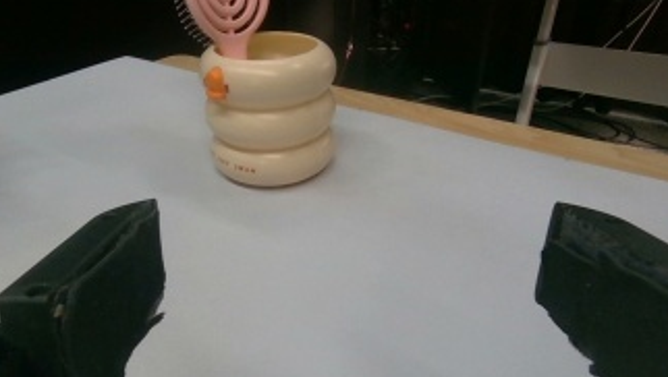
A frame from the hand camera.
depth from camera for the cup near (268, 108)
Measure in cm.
Estimated at 31.3 cm.

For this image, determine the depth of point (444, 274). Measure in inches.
10.7 in or so.

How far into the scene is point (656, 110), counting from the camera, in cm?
Close to 191.0 cm.

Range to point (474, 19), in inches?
The depth is 67.0 in.

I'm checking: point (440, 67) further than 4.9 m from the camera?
No.

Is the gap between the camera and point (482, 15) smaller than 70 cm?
No.

